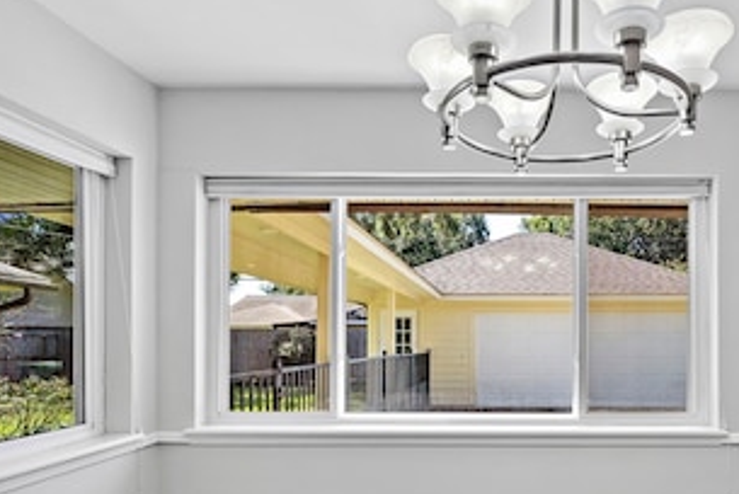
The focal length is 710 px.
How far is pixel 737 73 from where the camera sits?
278 cm

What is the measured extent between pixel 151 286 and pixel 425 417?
1331 millimetres

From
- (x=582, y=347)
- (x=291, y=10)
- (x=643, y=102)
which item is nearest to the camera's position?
(x=643, y=102)

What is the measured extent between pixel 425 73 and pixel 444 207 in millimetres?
1634

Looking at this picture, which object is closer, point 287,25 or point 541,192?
point 287,25

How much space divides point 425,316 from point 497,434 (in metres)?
0.70

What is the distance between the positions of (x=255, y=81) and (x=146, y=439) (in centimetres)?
160

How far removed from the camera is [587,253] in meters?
3.19

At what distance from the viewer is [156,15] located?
2.73 metres

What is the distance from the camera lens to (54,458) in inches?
101

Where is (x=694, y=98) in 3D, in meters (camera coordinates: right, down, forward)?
(0.66, -0.31, 1.39)

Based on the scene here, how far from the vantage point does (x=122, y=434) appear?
10.1 ft

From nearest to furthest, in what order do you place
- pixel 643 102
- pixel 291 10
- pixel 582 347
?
pixel 643 102, pixel 291 10, pixel 582 347

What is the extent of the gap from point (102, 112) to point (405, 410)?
5.69 ft

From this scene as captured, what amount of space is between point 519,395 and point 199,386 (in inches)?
56.9

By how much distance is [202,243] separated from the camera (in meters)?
3.41

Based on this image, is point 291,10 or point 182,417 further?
point 182,417

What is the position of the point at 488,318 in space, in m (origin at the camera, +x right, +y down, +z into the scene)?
(0.57, 0.34, 3.30)

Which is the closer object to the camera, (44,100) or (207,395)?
(44,100)

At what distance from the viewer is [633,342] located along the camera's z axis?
310 cm

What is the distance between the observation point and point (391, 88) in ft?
10.6

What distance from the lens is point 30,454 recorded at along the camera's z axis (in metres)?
2.60

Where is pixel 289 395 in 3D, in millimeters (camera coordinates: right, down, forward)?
(-353, 706, 3377)
